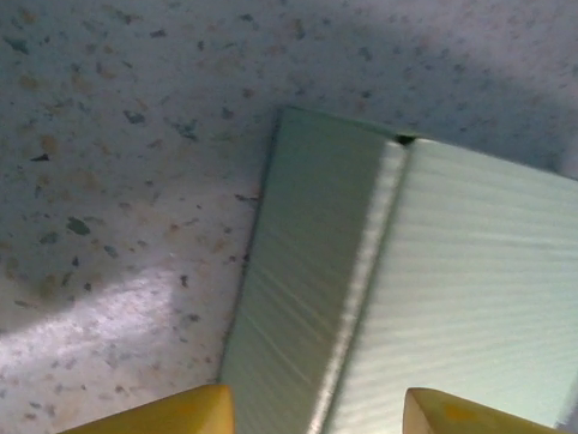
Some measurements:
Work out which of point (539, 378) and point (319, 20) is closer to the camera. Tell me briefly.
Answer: Closer: point (319, 20)
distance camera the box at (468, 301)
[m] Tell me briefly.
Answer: About 0.114 meters.
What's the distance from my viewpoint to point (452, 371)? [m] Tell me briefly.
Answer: Point (452, 371) sits about 0.121 meters away.
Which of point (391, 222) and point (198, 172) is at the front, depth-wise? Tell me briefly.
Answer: Should be point (391, 222).
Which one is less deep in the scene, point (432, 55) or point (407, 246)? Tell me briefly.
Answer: Going with point (407, 246).
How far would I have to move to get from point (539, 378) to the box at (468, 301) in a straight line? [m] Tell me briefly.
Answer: Best guess: 0.069 meters.
